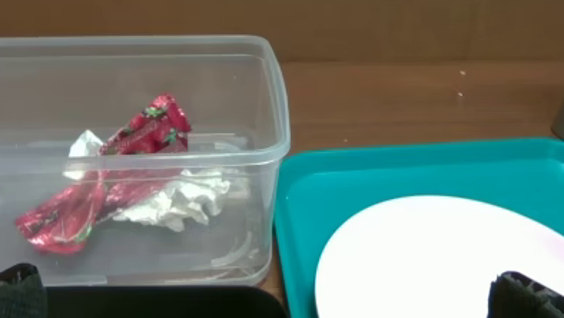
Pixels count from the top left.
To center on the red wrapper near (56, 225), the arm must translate left.
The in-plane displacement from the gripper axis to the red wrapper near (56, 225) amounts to 12.4 centimetres to the left and 9.9 centimetres down.
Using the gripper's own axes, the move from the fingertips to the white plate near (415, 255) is 9.8 centimetres to the right, 14.2 centimetres down and 16.9 centimetres forward.
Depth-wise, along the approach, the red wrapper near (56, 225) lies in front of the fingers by 14.6 centimetres.
